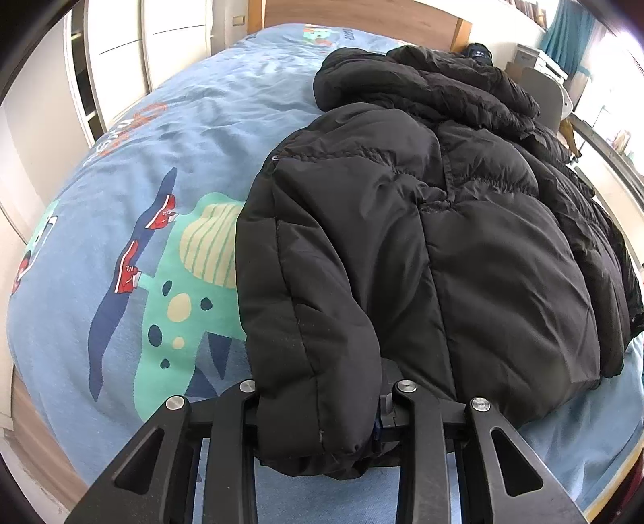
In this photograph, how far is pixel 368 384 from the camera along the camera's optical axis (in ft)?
0.252

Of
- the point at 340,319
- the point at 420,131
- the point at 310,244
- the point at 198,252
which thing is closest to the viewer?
the point at 340,319

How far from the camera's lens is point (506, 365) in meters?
0.088

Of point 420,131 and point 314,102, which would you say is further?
point 314,102

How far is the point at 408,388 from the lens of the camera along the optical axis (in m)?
0.079

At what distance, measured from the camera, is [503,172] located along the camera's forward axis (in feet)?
0.543

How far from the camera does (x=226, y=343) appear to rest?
0.137m

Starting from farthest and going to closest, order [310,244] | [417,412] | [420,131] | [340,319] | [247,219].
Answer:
[420,131] > [247,219] > [310,244] > [340,319] > [417,412]

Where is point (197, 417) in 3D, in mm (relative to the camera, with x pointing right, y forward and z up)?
(-44, 65, -48)

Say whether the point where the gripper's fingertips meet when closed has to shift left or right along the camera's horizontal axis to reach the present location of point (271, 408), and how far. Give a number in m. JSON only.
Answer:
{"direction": "left", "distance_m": 0.018}

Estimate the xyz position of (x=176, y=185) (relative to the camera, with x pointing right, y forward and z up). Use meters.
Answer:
(-0.153, 0.207, 0.091)

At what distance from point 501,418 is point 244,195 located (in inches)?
9.04

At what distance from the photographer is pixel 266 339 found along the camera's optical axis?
91mm

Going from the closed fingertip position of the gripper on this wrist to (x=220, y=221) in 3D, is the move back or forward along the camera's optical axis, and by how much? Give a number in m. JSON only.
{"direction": "forward", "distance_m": 0.049}

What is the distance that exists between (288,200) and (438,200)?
3.96 inches

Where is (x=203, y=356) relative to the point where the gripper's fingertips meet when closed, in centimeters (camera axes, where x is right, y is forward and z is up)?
(-7.5, 0.1, -1.5)

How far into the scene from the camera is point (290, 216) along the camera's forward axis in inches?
4.90

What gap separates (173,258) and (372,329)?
0.500 ft

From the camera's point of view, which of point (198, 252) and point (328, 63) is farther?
point (328, 63)

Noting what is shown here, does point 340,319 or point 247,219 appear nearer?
point 340,319

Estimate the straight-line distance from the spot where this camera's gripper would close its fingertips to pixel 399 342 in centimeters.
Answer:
3.9

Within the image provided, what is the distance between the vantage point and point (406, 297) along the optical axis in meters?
0.119

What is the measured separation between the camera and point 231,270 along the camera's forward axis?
15.8 cm

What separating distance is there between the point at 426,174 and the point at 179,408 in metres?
0.210

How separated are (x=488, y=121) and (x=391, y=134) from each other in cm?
19.1

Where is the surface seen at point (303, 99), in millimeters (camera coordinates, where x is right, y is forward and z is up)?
(-35, 310, 269)
